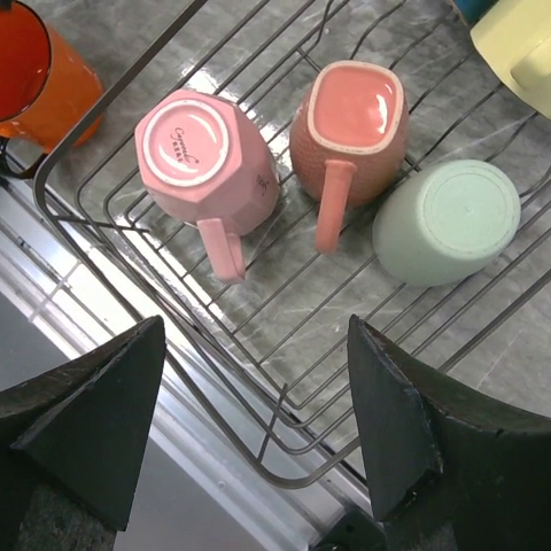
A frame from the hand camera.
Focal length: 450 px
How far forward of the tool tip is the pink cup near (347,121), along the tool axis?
Approximately 136 millimetres.
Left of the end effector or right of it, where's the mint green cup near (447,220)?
Right.
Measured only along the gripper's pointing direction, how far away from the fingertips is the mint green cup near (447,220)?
Approximately 88 millimetres.
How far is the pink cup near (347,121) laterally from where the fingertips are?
Right by 46 millimetres.
